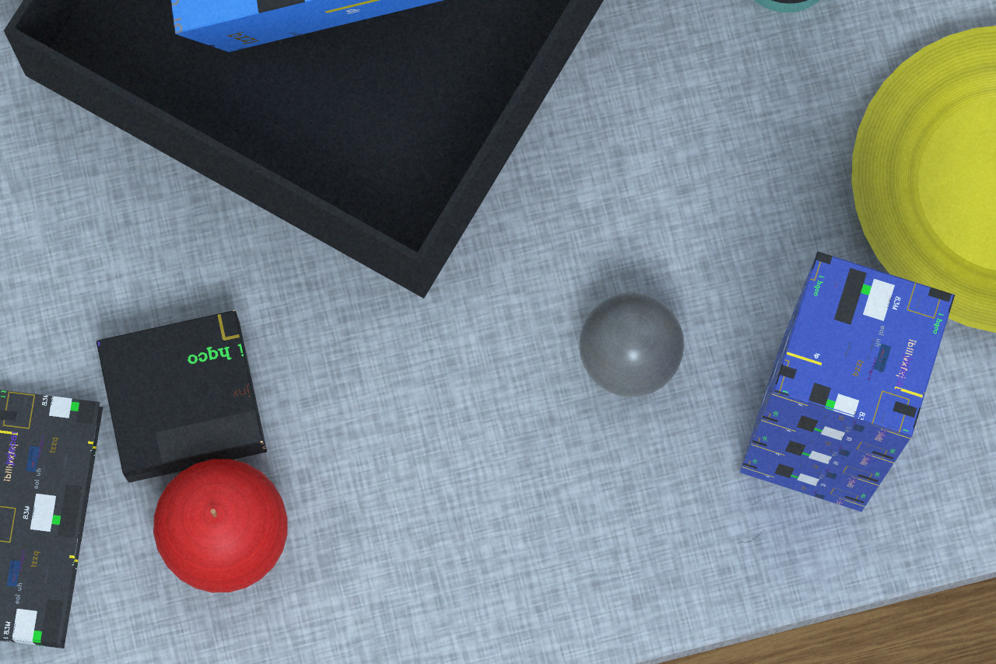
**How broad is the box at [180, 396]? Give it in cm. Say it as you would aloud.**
eight centimetres

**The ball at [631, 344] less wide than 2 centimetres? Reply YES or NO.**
NO

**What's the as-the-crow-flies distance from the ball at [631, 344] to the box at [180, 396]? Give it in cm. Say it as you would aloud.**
twenty-four centimetres

